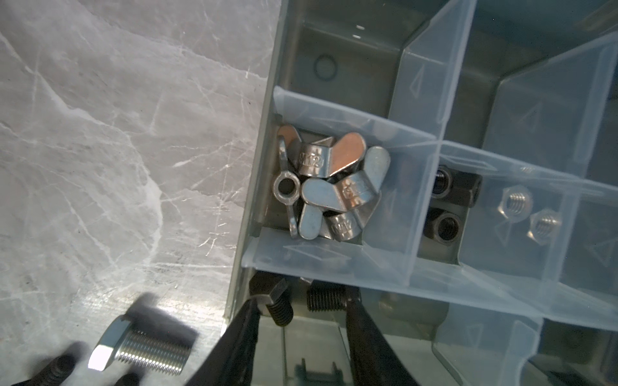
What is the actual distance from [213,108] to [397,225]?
0.126 meters

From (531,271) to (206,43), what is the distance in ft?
0.711

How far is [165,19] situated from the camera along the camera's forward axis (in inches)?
5.15

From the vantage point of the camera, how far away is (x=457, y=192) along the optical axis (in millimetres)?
140

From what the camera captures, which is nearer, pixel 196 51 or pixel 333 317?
pixel 196 51

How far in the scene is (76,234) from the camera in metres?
0.136

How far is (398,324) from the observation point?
0.524 ft

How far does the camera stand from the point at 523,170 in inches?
3.98

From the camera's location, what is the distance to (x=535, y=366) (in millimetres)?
162

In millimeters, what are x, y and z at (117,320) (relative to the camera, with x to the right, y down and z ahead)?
(-112, 76, 131)

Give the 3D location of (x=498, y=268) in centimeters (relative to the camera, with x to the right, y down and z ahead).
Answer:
(11.6, 4.5, 12.8)

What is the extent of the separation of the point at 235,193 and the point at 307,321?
0.319ft

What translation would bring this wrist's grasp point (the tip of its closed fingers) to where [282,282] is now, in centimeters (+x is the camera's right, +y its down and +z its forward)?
(-1.1, 0.2, 3.2)

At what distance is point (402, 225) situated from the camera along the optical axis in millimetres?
103

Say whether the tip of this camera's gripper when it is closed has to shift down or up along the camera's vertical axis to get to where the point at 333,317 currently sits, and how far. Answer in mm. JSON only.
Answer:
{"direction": "down", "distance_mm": 37}

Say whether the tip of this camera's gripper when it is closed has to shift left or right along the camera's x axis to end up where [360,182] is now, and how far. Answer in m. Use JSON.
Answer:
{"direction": "right", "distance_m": 0.032}

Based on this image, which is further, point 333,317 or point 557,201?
point 333,317

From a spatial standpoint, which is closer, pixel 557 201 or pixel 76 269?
pixel 557 201

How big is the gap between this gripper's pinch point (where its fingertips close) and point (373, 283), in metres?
0.034

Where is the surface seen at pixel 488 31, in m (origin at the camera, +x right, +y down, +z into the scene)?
(0.100, -0.078, 0.115)

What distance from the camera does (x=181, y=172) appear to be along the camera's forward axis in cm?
13.9

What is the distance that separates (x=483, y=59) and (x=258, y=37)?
5.68 inches

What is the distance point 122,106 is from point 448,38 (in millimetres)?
180

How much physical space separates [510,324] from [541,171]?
0.254 feet

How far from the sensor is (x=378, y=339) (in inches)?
2.71
